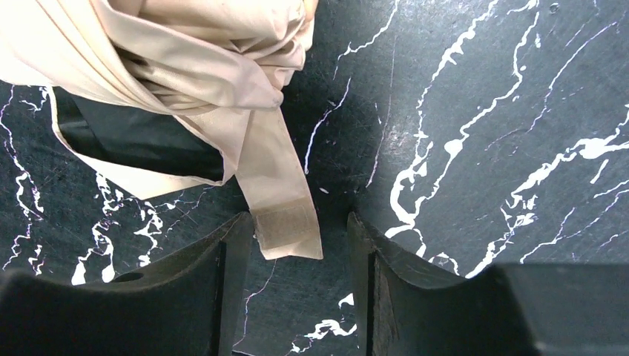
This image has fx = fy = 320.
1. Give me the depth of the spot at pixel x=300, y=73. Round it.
The spot at pixel x=300, y=73 sits about 12 cm away.
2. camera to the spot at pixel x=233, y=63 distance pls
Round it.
I'd estimate 7 cm.
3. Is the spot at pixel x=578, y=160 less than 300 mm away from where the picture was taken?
yes
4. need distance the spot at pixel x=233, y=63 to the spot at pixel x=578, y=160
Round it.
About 14 cm apart.
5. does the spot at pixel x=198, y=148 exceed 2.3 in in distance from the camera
yes
